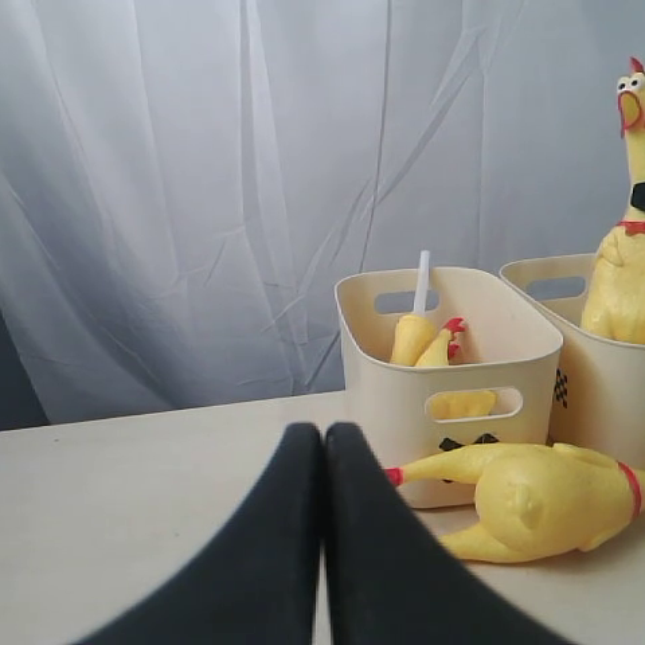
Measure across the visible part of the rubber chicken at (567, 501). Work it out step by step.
Real span ≈ 7.8 cm
Endpoints: (567, 445), (567, 551)
Apparent span = 551 − 445 = 106 px
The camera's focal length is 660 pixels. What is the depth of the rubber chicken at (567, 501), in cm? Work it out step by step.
Distance = focal length × real span ÷ apparent span = 660 × 7.8 ÷ 106 = 48.6 cm
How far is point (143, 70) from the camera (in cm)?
77.8
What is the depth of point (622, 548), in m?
0.528
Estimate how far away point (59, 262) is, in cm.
92.0
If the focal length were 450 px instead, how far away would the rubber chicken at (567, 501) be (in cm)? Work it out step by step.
Distance = focal length × real span ÷ apparent span = 450 × 7.8 ÷ 106 = 33.1 cm
